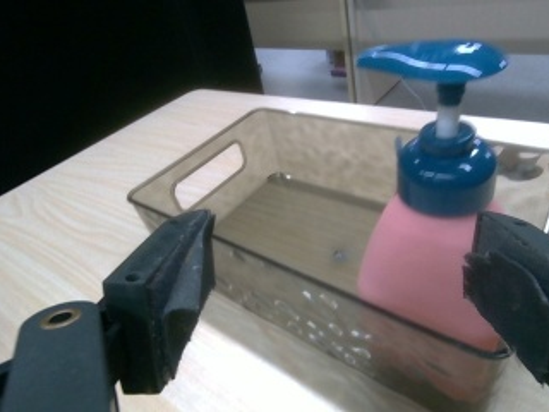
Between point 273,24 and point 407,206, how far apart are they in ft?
6.209

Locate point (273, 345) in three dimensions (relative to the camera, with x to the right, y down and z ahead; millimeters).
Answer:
(0, 92, 245)

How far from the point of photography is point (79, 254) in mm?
373

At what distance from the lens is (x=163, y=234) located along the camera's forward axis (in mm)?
86

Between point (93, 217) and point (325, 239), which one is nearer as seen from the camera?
point (325, 239)

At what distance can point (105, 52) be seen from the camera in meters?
1.131

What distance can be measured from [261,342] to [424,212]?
156 mm

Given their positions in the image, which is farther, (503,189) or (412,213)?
(503,189)

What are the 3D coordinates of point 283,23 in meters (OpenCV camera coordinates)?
(0.049, -0.873, 1.775)

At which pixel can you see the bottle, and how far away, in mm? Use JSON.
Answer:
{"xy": [424, 258], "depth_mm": 143}

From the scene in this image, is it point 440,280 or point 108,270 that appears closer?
point 440,280

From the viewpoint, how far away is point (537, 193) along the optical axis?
23.2cm

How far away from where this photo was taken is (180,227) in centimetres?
8.9

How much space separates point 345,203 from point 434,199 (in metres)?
0.206

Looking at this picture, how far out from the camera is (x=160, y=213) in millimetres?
254

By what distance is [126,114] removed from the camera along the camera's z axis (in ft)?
4.070

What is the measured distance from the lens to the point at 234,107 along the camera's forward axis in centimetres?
58.5

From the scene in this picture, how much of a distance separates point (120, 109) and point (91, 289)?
40.13 inches
